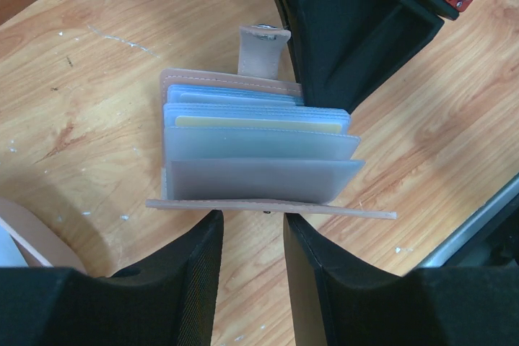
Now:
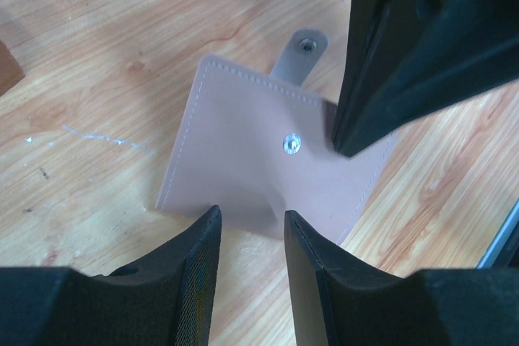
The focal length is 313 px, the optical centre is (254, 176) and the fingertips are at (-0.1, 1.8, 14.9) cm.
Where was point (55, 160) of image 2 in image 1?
[79, 53]
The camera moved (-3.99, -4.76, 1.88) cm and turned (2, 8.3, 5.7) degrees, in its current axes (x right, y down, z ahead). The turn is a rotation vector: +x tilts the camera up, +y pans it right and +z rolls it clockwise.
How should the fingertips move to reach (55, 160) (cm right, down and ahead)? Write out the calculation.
Match in image 1: (79, 53)
Lens distortion: small
Without the rotation = (79, 53) rotated by (-2, -8.3, -5.7) degrees = (4, 75)
Disparity in y = 75 − 160 = -85 px
Pixels from centre = 75 − 176 = -101 px
Depth = (focal length × move down − pixels from centre × move ahead) / disparity = (313 × (-4.76) − (-101) × 1.88) / (-85) = (-1489.88 − (-189.88)) / (-85) = -1300 / (-85) = 15.3 cm
Right of the camera = (x − centre x) × depth / focal length = (55 − 254) × 15.3 / 313 = -9.7 cm
Down from the camera = (y − centre y) × depth / focal length = (160 − 176) × 15.3 / 313 = -0.8 cm
Offset = (right, down, depth) − fingertips = (-9.7, -0.8, 15.3) − (-0.1, 1.8, 14.9) = (-9.6, -2.6, 0.4) cm
Would the fingertips close on that exact spot? no
